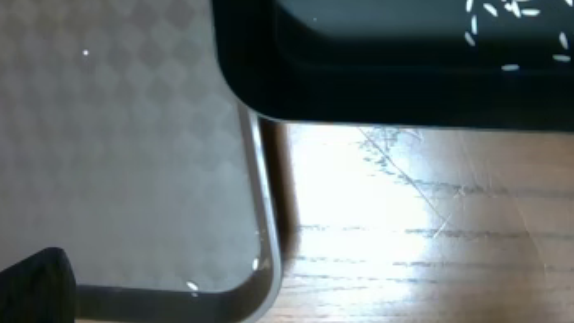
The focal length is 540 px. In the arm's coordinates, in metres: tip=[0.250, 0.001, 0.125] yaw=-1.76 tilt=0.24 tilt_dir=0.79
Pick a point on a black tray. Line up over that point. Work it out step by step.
Black tray: pixel (342, 48)
Spot straight below the gripper: (392, 98)
Error right in the image ~ -0.023 m
Error up in the image ~ 0.015 m
Image right, in the arm's axes = (cos(yaw), sin(yaw)) = (cos(-1.76), sin(-1.76)) = (-0.188, -0.982)
Image up, in the arm's axes = (-sin(yaw), cos(yaw)) = (0.982, -0.188)
Move = error right * image right + error up * image up = -0.023 * (-0.188, -0.982) + 0.015 * (0.982, -0.188) = (0.019, 0.020) m
Goal = tip + move = (0.250, 0.001) + (0.019, 0.020) = (0.269, 0.021) m
Distance to move = sqrt(0.019**2 + 0.020**2) = 0.028 m
Lined up already (within 0.02 m)? 0.028 >= 0.02, so no
